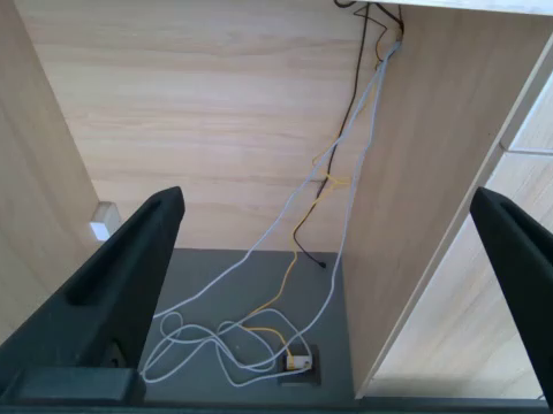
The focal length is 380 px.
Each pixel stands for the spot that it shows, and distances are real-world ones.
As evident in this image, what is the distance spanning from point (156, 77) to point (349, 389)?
87.6cm

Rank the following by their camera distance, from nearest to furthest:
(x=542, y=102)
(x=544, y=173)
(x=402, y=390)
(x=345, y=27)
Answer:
(x=542, y=102) → (x=544, y=173) → (x=345, y=27) → (x=402, y=390)

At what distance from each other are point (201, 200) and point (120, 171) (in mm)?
217

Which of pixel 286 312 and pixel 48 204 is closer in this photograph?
pixel 48 204

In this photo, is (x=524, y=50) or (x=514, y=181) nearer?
(x=524, y=50)

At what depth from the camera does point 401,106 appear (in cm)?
71.2

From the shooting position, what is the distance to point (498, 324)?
2.083ft

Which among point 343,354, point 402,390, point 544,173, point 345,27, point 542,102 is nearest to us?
point 542,102

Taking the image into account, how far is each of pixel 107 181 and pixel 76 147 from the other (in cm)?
12.0

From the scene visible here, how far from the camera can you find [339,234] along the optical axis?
3.840 ft

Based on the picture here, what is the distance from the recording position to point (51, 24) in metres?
0.796

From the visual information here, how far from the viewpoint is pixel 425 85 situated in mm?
599

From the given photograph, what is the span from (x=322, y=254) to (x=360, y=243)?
0.260 m

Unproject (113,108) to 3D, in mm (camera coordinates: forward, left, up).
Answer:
(917, 368, 222)

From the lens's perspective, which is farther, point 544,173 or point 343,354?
point 343,354

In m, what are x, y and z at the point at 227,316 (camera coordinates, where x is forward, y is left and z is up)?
(1.096, 0.135, -0.310)

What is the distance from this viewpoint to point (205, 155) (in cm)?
99.6

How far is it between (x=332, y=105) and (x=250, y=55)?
208mm

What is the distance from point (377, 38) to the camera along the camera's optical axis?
0.763m

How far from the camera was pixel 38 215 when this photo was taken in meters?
0.864

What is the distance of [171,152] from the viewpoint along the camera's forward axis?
39.17 inches

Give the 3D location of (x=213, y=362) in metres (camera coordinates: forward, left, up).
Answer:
(1.023, 0.162, -0.410)

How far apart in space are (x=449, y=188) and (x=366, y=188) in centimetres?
44.1
